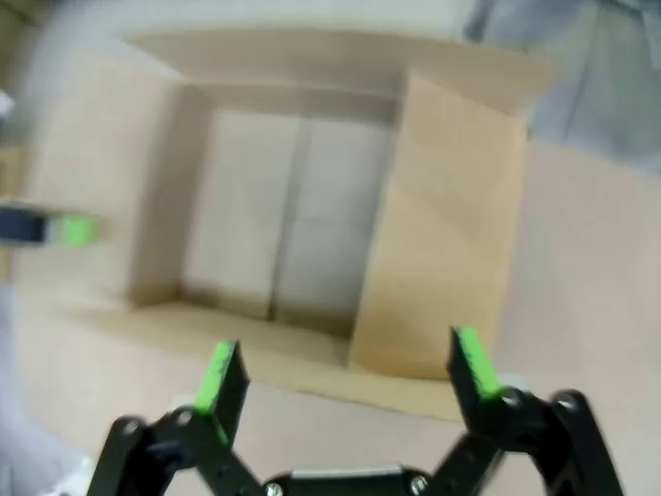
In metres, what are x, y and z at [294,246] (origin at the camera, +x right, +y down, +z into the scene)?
(-0.042, -0.011, 0.431)

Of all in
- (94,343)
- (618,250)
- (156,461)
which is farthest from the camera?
(94,343)

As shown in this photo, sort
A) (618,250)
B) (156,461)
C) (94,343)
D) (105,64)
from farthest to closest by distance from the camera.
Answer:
(94,343)
(618,250)
(105,64)
(156,461)

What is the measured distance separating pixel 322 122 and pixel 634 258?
433 mm

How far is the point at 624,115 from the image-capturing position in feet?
2.847

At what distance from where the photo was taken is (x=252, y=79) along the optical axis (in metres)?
0.336

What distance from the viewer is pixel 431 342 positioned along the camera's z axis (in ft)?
0.944

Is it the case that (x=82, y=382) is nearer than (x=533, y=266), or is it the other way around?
(x=533, y=266)

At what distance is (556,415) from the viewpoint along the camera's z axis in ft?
0.270

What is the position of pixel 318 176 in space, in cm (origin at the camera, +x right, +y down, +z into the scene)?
(-1.5, -9.2, 42.8)

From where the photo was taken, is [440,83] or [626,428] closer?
[440,83]

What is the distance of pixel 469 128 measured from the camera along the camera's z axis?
280 millimetres

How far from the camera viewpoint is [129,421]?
8.9 centimetres

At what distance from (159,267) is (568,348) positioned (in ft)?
1.615

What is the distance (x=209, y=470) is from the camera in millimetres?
75

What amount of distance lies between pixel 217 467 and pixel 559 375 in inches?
17.40

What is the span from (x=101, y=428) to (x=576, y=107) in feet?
4.532

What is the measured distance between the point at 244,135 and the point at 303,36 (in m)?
0.224

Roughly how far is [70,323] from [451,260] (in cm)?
56.1

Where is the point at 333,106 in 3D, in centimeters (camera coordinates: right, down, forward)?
(0.2, -16.1, 38.5)

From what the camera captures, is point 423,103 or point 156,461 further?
point 423,103

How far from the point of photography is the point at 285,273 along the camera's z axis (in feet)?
1.418

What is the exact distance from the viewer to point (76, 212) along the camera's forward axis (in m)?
0.331
